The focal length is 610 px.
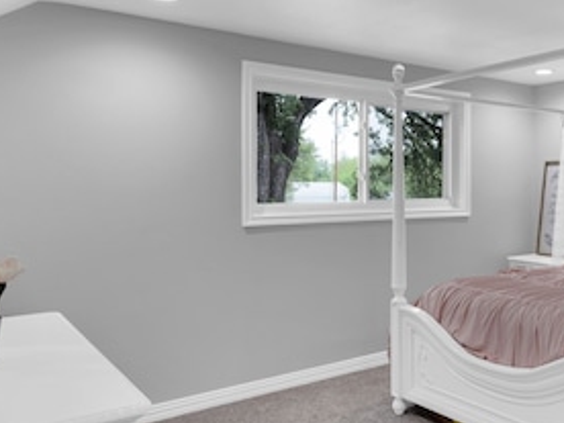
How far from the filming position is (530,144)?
5066 mm

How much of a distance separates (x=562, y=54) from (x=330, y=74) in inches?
78.2

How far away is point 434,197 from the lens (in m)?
4.83

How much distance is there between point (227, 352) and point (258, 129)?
4.63 ft

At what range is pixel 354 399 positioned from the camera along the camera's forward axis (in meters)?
3.71

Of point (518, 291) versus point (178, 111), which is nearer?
point (518, 291)

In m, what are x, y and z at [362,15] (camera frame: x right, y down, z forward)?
(0.45, -1.07, 3.26)

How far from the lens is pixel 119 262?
3.58 m

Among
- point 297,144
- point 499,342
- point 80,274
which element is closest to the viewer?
point 499,342

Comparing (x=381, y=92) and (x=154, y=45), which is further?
(x=381, y=92)

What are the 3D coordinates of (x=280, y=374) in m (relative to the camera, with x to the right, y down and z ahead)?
(0.03, 1.04, 4.04)

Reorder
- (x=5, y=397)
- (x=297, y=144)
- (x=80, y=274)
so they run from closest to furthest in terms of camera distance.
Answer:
(x=5, y=397) < (x=80, y=274) < (x=297, y=144)

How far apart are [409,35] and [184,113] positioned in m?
1.42

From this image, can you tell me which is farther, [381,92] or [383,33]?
[381,92]

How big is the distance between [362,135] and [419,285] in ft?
3.99

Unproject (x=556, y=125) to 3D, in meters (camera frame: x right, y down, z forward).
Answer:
(2.38, -0.75, 4.88)

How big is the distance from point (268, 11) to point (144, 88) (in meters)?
0.83

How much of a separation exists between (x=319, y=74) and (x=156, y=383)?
212 cm

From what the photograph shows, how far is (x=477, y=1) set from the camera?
2895 millimetres

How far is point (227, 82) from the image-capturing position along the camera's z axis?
3.83 meters

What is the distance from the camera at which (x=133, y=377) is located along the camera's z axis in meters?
3.63

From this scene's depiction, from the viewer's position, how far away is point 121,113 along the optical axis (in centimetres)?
356

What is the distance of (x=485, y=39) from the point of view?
3658mm
